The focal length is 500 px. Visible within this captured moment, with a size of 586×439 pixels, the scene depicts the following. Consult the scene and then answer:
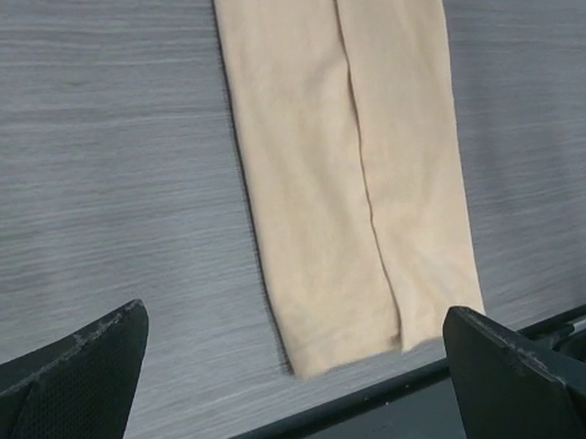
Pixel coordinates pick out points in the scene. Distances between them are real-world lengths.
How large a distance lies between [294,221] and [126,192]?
4.76 inches

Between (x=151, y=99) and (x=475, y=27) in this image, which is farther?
(x=475, y=27)

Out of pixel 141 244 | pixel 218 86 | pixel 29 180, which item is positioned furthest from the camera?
pixel 218 86

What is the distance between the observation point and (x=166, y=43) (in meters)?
0.34

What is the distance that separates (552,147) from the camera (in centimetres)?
51.2

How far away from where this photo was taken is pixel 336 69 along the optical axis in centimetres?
39.3

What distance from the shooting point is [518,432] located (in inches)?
3.73

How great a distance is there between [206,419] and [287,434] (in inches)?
2.60

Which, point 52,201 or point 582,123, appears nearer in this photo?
point 52,201

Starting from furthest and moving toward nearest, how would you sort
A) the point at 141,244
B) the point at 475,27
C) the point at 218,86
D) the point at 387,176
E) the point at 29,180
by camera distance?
1. the point at 475,27
2. the point at 387,176
3. the point at 218,86
4. the point at 141,244
5. the point at 29,180

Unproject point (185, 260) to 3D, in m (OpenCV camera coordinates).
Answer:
(-0.071, 0.028, 0.335)

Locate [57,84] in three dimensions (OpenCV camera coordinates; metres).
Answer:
(-0.140, -0.080, 0.305)

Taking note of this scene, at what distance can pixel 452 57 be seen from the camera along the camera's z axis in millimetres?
451

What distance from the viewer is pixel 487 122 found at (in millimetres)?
469

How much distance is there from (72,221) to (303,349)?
0.18 m

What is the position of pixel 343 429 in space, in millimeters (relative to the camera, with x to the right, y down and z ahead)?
(40, 166, 383)

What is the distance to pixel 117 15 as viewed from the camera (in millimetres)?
322

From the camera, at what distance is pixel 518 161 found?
487 mm

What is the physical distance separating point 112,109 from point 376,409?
0.30 metres

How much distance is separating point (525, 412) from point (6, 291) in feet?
0.94

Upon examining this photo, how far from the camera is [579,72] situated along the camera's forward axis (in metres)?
0.54

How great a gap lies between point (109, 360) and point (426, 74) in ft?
1.28

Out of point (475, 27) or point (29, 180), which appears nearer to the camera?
point (29, 180)
